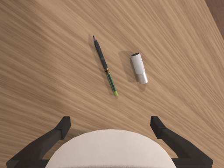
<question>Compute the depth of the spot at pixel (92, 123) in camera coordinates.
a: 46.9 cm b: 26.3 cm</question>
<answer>b</answer>
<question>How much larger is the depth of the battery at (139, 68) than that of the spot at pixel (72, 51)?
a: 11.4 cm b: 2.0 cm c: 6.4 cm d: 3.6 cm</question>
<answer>d</answer>
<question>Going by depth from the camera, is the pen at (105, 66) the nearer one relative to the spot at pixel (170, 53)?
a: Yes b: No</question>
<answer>a</answer>
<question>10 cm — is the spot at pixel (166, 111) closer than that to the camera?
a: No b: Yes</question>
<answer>a</answer>
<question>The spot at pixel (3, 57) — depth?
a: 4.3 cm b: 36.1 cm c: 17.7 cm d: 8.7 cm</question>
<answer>c</answer>
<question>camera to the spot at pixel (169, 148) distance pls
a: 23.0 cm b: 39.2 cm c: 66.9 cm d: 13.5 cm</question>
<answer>b</answer>
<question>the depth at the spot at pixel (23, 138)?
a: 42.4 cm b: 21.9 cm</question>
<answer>b</answer>
